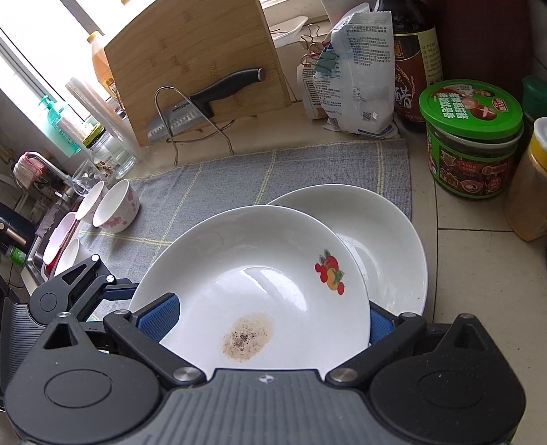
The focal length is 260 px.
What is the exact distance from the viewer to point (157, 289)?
0.177 metres

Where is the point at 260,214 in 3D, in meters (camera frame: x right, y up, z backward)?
(-0.008, 0.005, -0.169)

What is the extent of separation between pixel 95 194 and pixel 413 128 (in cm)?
66.0

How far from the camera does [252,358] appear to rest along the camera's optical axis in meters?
0.139

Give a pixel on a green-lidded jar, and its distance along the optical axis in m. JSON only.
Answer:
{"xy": [472, 137], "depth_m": 0.151}

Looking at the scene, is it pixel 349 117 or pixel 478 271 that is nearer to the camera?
pixel 478 271

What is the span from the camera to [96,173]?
24.62 inches

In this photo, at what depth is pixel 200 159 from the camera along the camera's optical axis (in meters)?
0.454

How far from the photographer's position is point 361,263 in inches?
8.42

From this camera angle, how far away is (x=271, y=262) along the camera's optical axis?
169 mm

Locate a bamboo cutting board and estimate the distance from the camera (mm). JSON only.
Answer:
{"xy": [193, 58], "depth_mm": 335}

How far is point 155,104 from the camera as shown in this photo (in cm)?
39.2

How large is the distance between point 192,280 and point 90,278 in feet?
0.332

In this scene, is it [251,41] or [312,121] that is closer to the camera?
[251,41]

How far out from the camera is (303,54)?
12.71 inches

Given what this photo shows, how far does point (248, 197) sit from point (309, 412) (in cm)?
30.4

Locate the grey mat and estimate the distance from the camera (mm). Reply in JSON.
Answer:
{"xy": [275, 180], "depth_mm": 331}

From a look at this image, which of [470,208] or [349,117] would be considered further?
[349,117]

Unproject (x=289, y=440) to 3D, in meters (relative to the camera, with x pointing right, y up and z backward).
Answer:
(0.003, -0.039, -0.036)

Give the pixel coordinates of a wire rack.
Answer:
[218,129]

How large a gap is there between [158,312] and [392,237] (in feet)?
0.560

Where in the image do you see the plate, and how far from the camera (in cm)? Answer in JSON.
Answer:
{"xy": [261, 287], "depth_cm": 16.5}

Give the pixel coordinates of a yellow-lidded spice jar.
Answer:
(536, 180)
